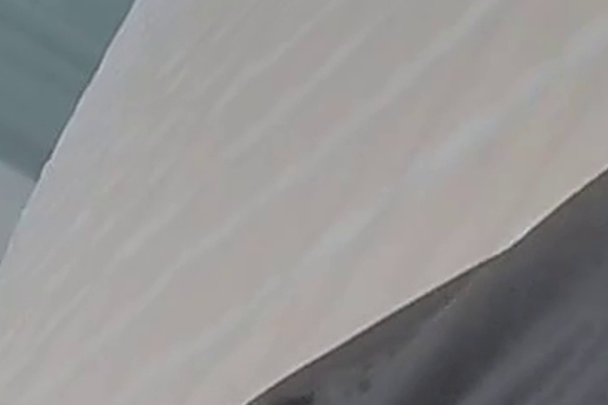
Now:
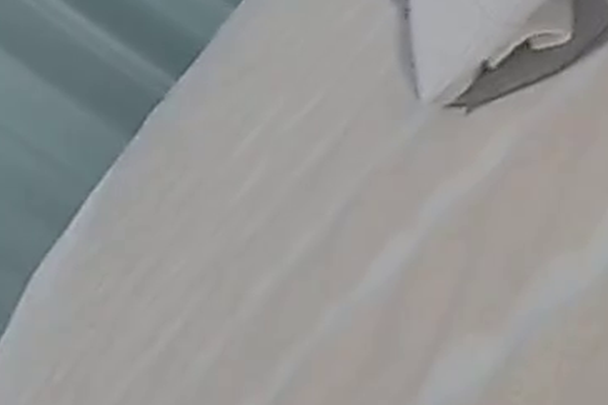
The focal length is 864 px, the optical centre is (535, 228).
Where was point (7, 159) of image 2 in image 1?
out of view
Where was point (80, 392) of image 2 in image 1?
[260, 42]
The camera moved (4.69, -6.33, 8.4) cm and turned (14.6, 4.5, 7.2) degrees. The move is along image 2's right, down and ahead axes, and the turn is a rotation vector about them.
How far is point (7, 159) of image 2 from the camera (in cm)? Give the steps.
Same point in image 1: out of view, so can't triangulate
Depth ≈ 168.3 cm
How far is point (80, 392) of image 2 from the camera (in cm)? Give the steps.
Same point in image 1: (260, 42)
Lens distortion: too large to triangulate
Depth ≈ 56.2 cm
